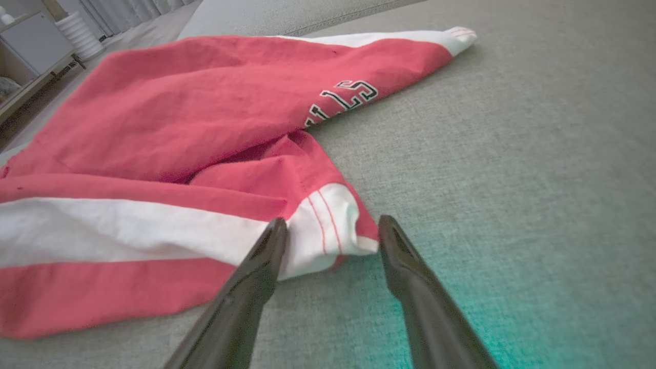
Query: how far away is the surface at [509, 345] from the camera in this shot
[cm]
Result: ~8.0cm
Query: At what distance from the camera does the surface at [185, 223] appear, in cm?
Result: ~10.8cm
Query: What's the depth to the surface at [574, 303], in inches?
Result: ~3.2in
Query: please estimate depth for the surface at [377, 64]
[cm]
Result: ~15.6cm
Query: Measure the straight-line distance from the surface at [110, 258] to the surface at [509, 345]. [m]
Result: ~0.167m
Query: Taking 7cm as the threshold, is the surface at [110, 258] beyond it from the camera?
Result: Yes
